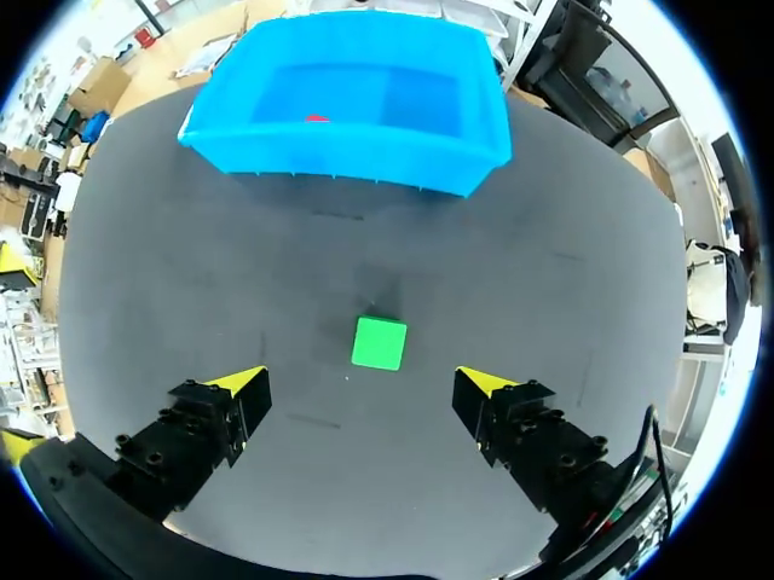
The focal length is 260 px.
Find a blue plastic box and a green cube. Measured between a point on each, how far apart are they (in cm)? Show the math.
Blue plastic box: pixel (352, 163), depth ~ 16.4 cm
Green cube: pixel (377, 342), depth ~ 15.0 cm
Gap in the image plane ~ 12.0 cm
Depth gap = 16.4 - 15.0 = 1.4 cm
Distance = sqrt(gap in the image plane**2 + depth gap**2) = sqrt(12.0**2 + 1.4**2) = 12.1 cm
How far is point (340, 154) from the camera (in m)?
0.152
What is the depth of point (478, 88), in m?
0.139
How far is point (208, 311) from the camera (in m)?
0.180
